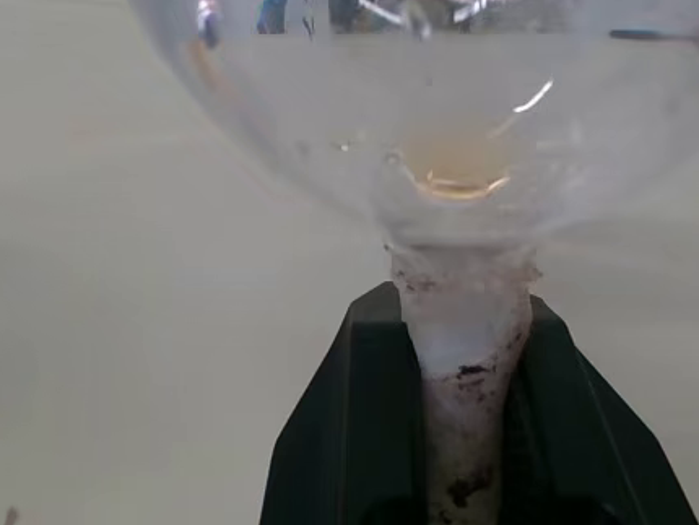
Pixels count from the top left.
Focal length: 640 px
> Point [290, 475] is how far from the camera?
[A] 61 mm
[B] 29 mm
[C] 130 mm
A
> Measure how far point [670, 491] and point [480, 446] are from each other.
20 mm.
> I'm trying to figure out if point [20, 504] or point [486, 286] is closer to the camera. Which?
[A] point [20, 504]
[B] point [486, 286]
B
